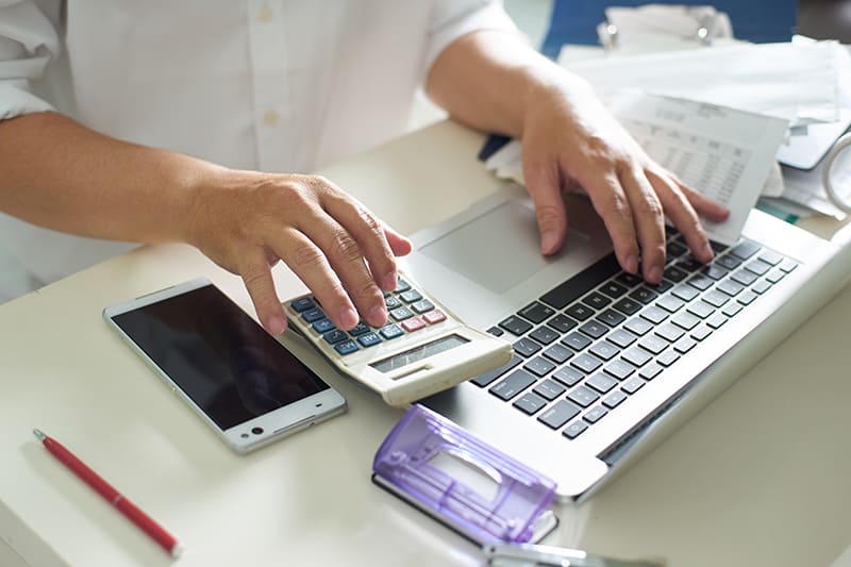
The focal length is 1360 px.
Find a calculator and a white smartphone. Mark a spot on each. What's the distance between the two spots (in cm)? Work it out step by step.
Calculator: pixel (403, 346), depth: about 83.0 cm
White smartphone: pixel (224, 365), depth: about 84.0 cm
Offset in the image plane: about 11.1 cm
Depth offset = 84.0 - 83.0 = 1.0 cm
Total distance = sqrt(offset in the image plane^2 + depth offset^2) = sqrt(11.1^2 + 1.0^2) = 11.1 cm
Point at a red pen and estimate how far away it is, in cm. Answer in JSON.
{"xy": [112, 495], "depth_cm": 75.2}
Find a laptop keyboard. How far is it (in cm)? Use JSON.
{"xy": [623, 331], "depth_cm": 88.4}
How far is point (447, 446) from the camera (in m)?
0.775
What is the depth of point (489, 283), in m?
0.933
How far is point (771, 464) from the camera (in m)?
0.807
